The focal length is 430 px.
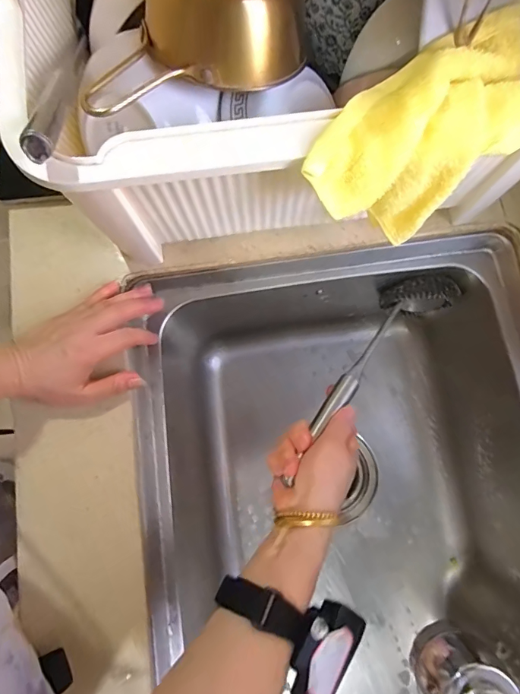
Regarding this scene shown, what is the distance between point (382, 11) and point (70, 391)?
399 millimetres

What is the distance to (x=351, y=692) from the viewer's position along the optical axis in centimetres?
58.0

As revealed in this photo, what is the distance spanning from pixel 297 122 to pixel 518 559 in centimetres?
53.4

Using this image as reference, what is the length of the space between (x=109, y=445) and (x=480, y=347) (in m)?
0.518

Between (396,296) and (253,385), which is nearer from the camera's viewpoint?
(396,296)

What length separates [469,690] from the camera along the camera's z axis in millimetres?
221

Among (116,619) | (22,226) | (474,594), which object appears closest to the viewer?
(116,619)

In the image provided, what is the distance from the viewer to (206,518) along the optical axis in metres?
0.565

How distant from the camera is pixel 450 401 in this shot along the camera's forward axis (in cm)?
63.3

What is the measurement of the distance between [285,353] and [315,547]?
0.339 metres

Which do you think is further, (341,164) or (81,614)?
(81,614)

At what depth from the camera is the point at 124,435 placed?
41.3 cm

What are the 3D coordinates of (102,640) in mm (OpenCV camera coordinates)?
(-138, 257, 386)

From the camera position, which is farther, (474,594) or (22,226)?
(474,594)

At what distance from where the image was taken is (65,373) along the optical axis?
1.230ft

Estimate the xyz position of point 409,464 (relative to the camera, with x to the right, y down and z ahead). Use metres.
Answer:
(0.221, 0.172, 0.627)

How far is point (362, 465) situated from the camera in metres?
0.637

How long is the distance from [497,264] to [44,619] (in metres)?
0.571

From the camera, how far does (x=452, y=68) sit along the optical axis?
0.855 ft

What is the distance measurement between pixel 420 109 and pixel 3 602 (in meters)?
0.387

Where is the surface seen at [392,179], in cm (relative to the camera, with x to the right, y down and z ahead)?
(8.6, -10.9, 27.0)

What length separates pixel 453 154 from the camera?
0.864 ft

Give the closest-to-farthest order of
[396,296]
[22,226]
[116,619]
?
[116,619]
[22,226]
[396,296]
